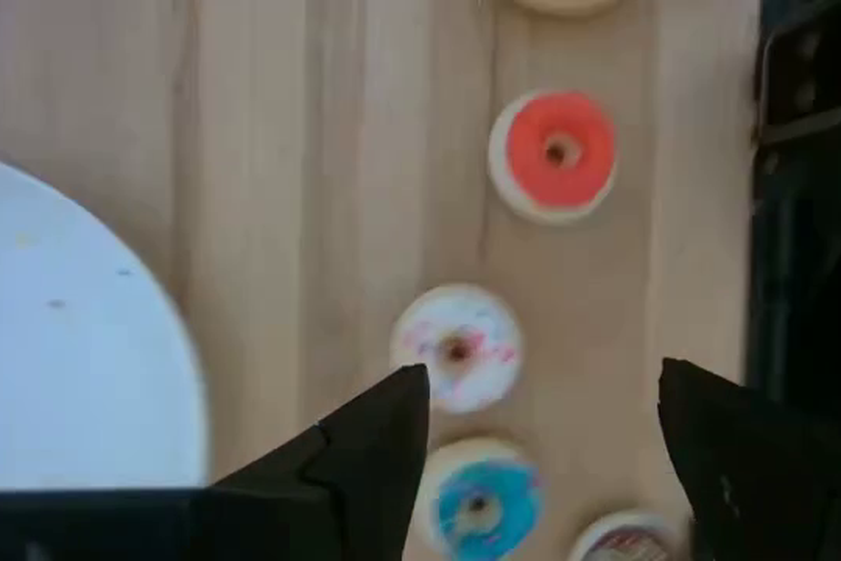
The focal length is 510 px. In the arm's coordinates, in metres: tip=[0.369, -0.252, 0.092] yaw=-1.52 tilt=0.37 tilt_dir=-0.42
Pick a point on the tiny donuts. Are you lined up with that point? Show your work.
Tiny donuts: pixel (455, 346)
Where the gripper would land: (480, 328)
Error right in the image ~ -0.009 m
Error up in the image ~ -0.008 m
Image right, in the arm's axes = (cos(yaw), sin(yaw)) = (cos(-1.52), sin(-1.52)) = (0.051, -0.999)
Image up, in the arm's axes = (-sin(yaw), cos(yaw)) = (0.999, 0.051)
Move = error right * image right + error up * image up = -0.009 * (0.051, -0.999) + (-0.008) * (0.999, 0.051) = (-0.008, 0.009) m
New position = tip + move = (0.369, -0.252) + (-0.008, 0.009) = (0.361, -0.243) m
Length of the move = sqrt((-0.008)**2 + 0.009**2) = 0.012 m
Lined up (within 0.02 m)? 0.012 < 0.02, so yes
